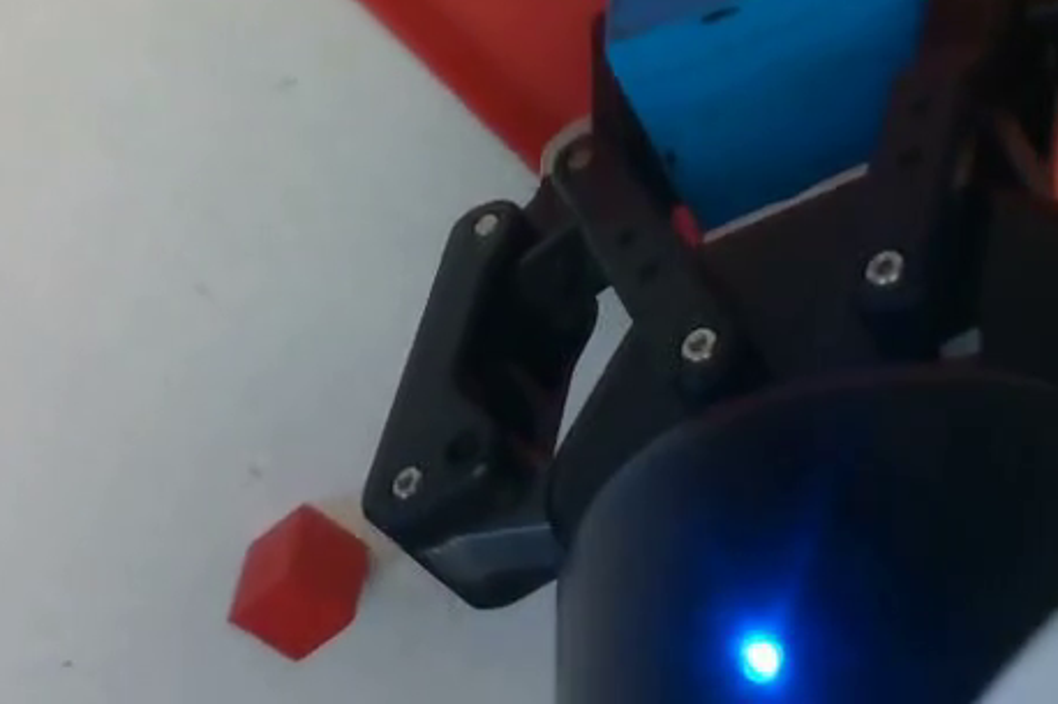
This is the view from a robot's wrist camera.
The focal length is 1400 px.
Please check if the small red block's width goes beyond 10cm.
No
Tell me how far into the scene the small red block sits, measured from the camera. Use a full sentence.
From where the picture was taken, the small red block is about 42cm away.
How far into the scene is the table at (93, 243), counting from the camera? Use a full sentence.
The table is at a depth of 40cm.
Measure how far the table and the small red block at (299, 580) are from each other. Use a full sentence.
Measured point to point, the table and the small red block are 12cm apart.
